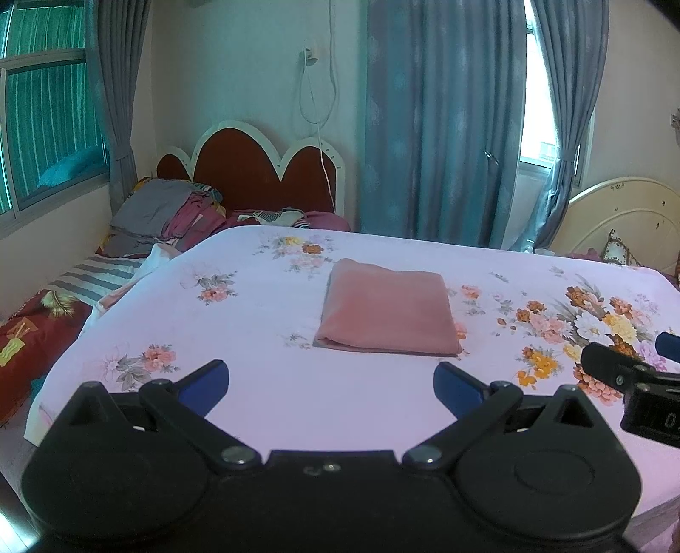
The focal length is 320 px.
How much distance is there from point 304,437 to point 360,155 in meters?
1.659

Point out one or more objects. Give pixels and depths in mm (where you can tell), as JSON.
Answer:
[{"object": "red scalloped headboard", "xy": [255, 170], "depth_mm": 1858}, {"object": "pink cloth", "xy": [387, 313], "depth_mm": 616}, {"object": "pale floral bedsheet", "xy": [264, 383], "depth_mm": 484}, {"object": "cream headboard", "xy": [625, 221]}]

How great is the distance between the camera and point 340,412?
0.439 metres

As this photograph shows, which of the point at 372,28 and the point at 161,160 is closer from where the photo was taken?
the point at 372,28

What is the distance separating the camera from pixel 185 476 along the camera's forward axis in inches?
1.93

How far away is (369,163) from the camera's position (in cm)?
165.8

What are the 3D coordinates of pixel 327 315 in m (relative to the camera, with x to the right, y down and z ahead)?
(-0.013, 0.057, 0.597)

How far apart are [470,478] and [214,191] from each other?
2.089 metres

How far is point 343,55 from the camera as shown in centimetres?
146.5

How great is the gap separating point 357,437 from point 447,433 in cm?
37.8

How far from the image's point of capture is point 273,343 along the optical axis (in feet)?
1.855

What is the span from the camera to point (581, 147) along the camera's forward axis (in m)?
1.340

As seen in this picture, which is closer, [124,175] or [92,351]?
[92,351]

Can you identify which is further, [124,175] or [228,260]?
[124,175]

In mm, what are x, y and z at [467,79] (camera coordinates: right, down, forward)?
(696, -1075, 1279)

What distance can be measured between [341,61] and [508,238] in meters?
1.440

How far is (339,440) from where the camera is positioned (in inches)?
15.73

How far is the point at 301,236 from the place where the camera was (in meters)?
0.985
